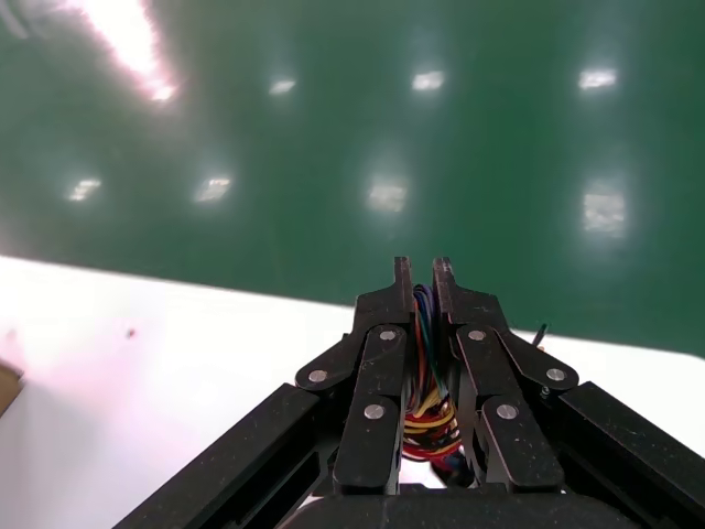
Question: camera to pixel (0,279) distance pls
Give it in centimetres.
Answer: 69.0 centimetres from the camera.

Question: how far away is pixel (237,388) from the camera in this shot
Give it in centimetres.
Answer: Close to 50.7 centimetres.

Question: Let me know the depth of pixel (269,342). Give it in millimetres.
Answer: Estimated at 534 millimetres.

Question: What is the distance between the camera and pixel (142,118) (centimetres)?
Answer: Around 89.0 centimetres.

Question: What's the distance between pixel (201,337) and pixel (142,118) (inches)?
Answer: The distance is about 20.5 inches.

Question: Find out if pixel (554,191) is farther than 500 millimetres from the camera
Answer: yes

